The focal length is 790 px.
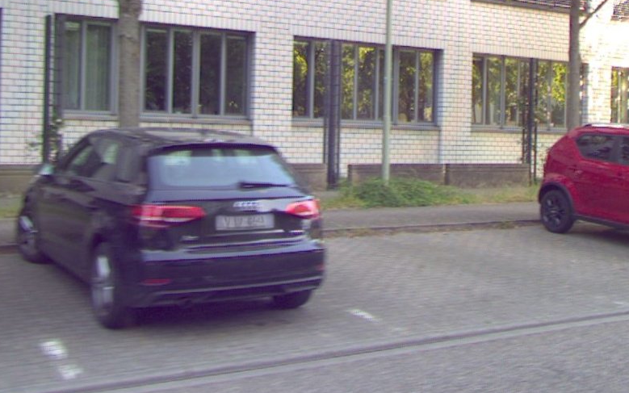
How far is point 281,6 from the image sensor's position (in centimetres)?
1889

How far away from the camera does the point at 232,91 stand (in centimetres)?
2071

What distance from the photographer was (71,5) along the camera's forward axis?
1652 centimetres

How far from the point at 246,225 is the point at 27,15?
1222 centimetres

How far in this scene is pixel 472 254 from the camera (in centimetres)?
946

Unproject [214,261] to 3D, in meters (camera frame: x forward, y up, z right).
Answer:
(5.71, -0.44, -0.71)

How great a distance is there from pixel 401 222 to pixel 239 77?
33.6ft

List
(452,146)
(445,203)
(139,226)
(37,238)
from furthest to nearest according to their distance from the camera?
(452,146) → (445,203) → (37,238) → (139,226)

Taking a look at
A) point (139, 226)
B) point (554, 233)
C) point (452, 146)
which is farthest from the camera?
point (452, 146)

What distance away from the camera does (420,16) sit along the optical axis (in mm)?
20935

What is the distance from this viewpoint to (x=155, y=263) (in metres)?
5.50

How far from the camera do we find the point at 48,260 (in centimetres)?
821

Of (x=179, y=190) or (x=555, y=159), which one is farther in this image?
(x=555, y=159)

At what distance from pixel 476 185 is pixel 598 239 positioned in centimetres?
442

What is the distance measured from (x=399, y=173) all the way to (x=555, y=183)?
318cm

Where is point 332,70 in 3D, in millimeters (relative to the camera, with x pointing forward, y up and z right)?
(16540, 2550, 381)

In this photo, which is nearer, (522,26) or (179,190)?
(179,190)

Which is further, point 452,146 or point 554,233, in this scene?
point 452,146

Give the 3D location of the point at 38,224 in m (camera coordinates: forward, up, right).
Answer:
(8.36, -0.28, -2.87)

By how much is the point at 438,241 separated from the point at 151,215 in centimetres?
547

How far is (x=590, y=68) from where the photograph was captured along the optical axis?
957 inches

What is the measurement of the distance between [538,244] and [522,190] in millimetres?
5487

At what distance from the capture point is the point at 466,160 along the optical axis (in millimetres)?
18054
